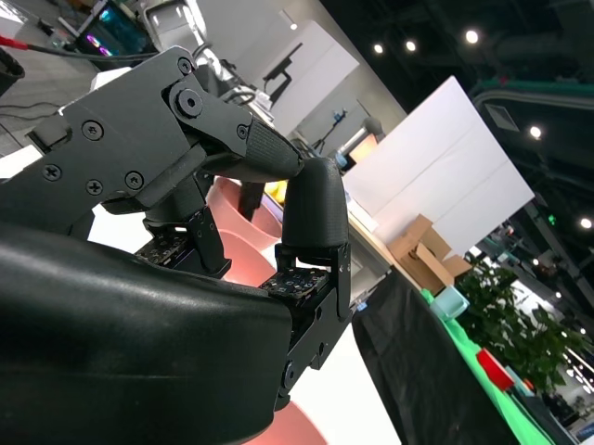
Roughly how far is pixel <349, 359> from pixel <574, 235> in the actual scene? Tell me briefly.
The estimated distance from pixel <574, 235> to pixel <349, 359> is 514 centimeters.
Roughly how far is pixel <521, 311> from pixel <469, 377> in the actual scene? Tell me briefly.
The estimated distance from pixel <469, 377> to pixel <521, 311> is 309 centimeters.
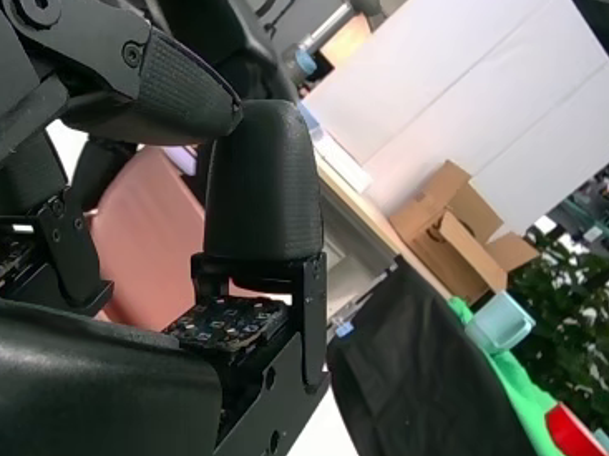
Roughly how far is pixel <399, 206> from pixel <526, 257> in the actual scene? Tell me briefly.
The estimated distance from pixel <526, 257> to pixel <399, 206> is 45 centimeters.
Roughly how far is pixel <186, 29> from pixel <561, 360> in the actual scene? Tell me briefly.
The estimated distance from pixel <561, 360> to pixel <186, 29> is 356 centimeters.
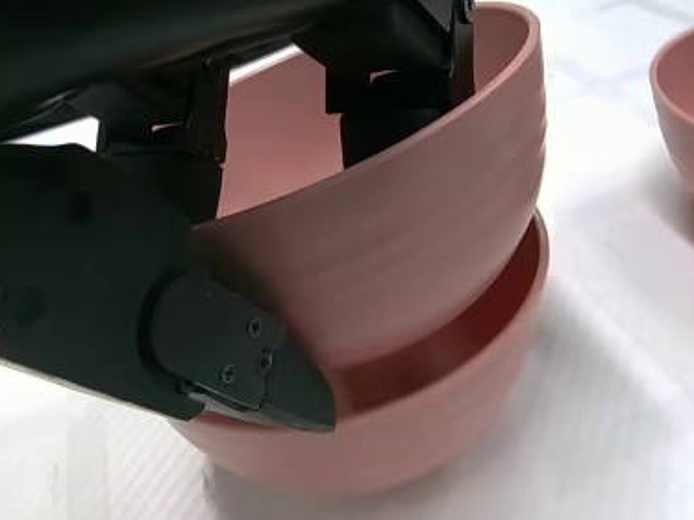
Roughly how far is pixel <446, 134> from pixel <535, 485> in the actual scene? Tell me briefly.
The estimated distance from pixel <535, 485> to pixel <446, 134> is 12 centimeters.
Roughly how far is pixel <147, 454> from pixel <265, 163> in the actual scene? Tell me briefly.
The estimated distance from pixel <265, 163> to pixel <147, 454> is 10 centimeters.
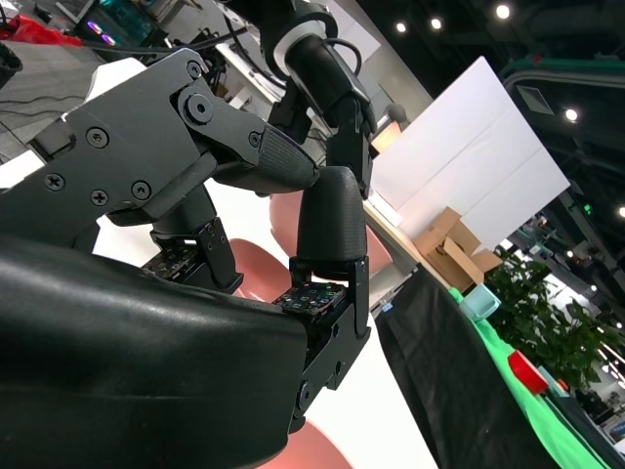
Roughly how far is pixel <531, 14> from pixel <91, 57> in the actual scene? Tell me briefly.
The estimated distance from pixel <91, 57> to pixel <531, 14> is 354 centimeters.
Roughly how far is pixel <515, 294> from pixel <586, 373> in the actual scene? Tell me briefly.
The estimated distance from pixel <586, 373> to pixel <515, 294> is 81 centimeters.
